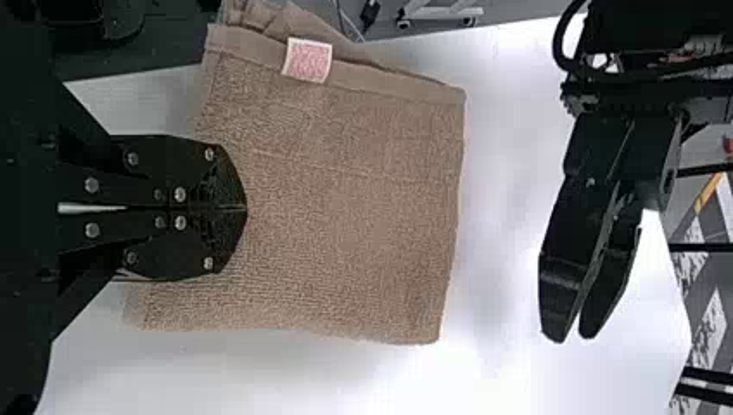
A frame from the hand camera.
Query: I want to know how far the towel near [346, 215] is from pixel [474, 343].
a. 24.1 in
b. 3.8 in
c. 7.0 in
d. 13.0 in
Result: c
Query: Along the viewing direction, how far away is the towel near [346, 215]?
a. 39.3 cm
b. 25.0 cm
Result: b
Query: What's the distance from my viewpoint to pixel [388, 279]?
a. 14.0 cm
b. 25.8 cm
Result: b
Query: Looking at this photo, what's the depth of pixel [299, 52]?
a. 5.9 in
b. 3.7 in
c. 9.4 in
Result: c
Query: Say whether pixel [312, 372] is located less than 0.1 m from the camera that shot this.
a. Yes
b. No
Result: b
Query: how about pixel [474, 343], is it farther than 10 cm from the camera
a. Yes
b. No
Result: a
